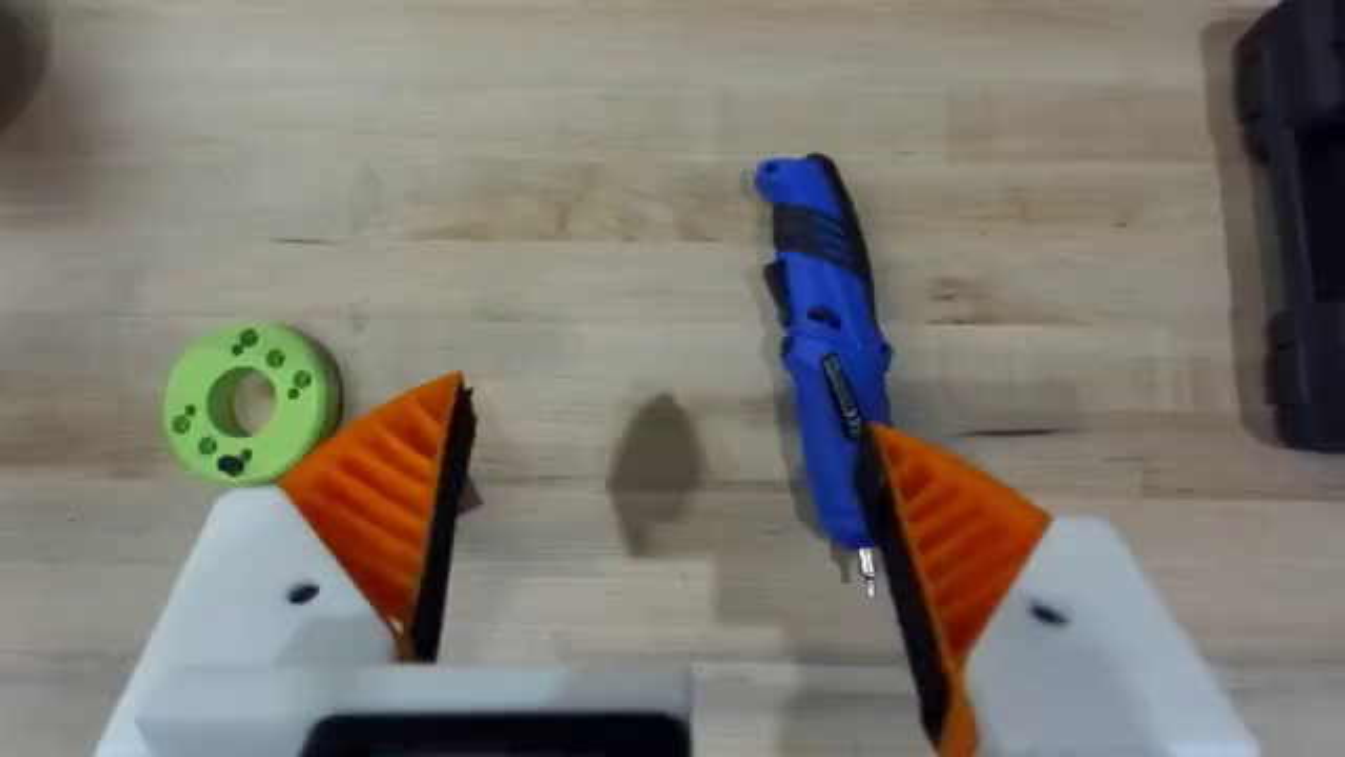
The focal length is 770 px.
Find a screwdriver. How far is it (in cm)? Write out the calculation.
Location: (824, 339)
Edge pixels: (784, 366), (887, 344)
Size in the image = sqrt((887 - 784)**2 + (366 - 344)**2) = 105 px
Physical size ~ 5.4 cm
Depth = focal length * physical size / size in the image = 770 * 5.4 / 105 = 39.6 cm
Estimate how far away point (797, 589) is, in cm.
40.9
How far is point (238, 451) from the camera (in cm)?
40.6
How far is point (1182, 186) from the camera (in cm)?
42.2
